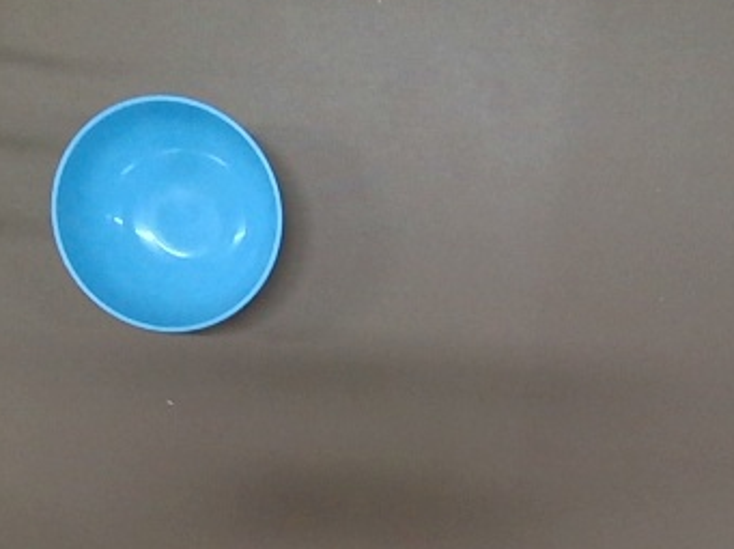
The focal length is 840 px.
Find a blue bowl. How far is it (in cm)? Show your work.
Location: (164, 192)
Endpoints: (166, 95), (166, 330)
Apparent size = 330 - 95 = 235 px
Actual size ≈ 13.8 cm
Distance from the camera = focal length · actual size / apparent size = 840 · 13.8 / 235 = 49.3 cm
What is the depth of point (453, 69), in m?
0.514
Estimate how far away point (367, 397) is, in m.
0.559
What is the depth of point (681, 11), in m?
0.504
